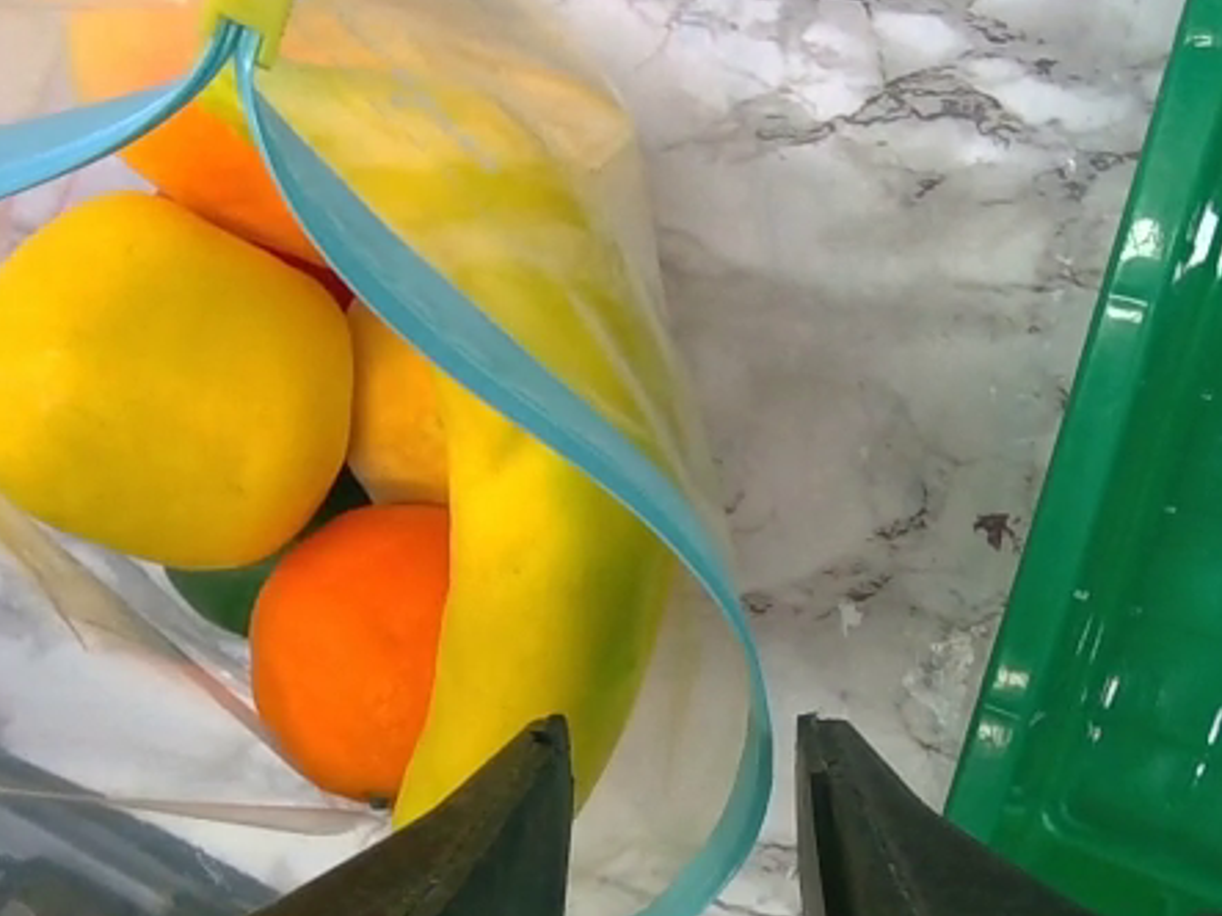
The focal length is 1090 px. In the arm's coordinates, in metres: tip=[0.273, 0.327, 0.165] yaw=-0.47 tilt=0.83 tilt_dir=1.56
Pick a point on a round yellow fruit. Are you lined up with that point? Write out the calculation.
Round yellow fruit: at (155, 376)
Going straight down, the gripper lands at: (963, 602)
Gap right in the picture ≈ -0.121 m
Gap up in the picture ≈ 0.056 m
Picture right, in the arm's axes = (cos(yaw), sin(yaw)) = (cos(-0.47), sin(-0.47)) = (0.892, -0.453)
Picture up, in the arm's axes = (-sin(yaw), cos(yaw)) = (0.453, 0.892)
Move = gap right × picture right + gap up × picture up = -0.121 × (0.892, -0.453) + 0.056 × (0.453, 0.892) = (-0.083, 0.105) m
New position = tip + move = (0.273, 0.327) + (-0.083, 0.105) = (0.190, 0.432) m
Length of the move = √((-0.083)² + 0.105²) = 0.134 m
Lined up (within 0.02 m)? 0.134 ≥ 0.02, so no
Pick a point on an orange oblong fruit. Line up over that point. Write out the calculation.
Orange oblong fruit: at (346, 624)
Going straight down, the gripper lands at: (963, 602)
Gap right in the picture ≈ -0.100 m
Gap up in the picture ≈ 0.007 m, after correcting for the viewing angle (in raw pixels, the point is below the landing spot)
Picture right, in the arm's axes = (cos(yaw), sin(yaw)) = (cos(-0.47), sin(-0.47)) = (0.892, -0.453)
Picture up, in the arm's axes = (-sin(yaw), cos(yaw)) = (0.453, 0.892)
Move = gap right × picture right + gap up × picture up = -0.100 × (0.892, -0.453) + 0.007 × (0.453, 0.892) = (-0.086, 0.052) m
New position = tip + move = (0.273, 0.327) + (-0.086, 0.052) = (0.187, 0.379) m
Length of the move = √((-0.086)² + 0.052²) = 0.100 m
Already lined up (within 0.02 m)? 0.100 ≥ 0.02, so no
